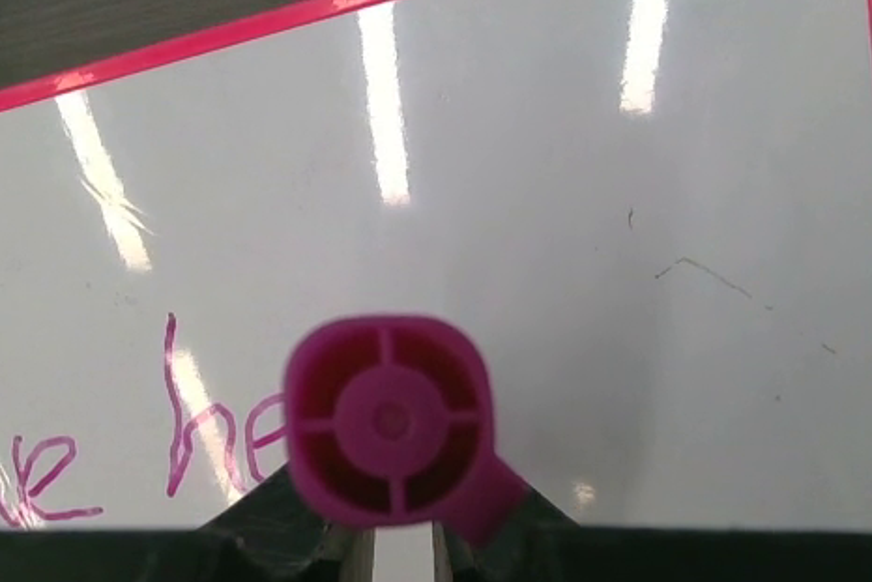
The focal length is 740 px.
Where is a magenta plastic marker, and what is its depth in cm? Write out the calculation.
Location: (388, 410)
Opposite edges: (405, 317), (405, 523)
Apparent size = 523 - 317 = 206 px
Physical size ≈ 1.8 cm
Distance from the camera = focal length · physical size / apparent size = 740 · 1.8 / 206 = 6.5 cm
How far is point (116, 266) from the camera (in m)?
0.21
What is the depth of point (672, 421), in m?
0.19
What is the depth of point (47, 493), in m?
0.23
